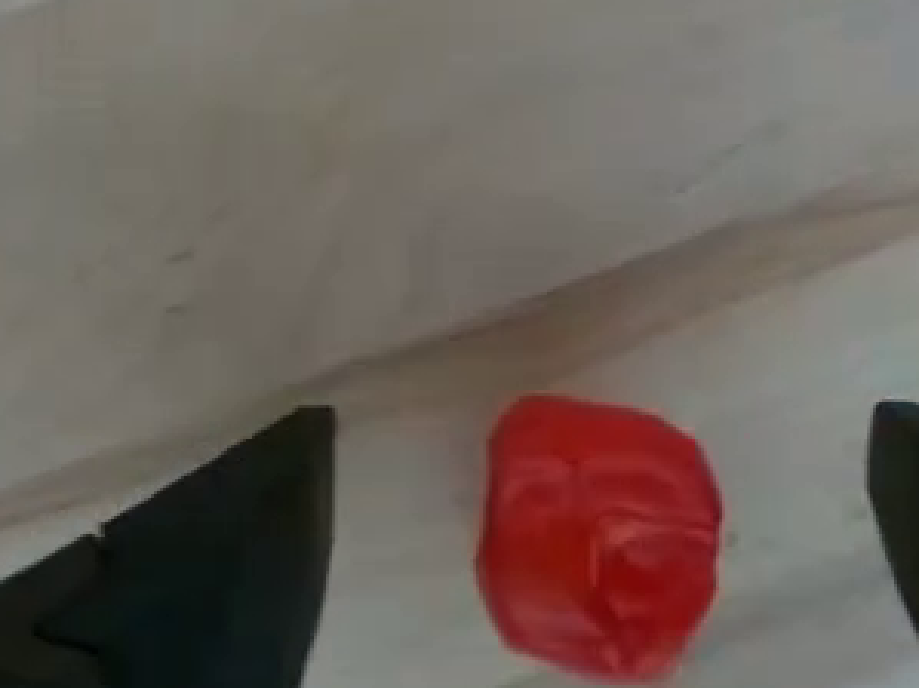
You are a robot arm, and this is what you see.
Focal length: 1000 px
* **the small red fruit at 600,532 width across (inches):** 1
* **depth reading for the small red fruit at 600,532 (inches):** 4
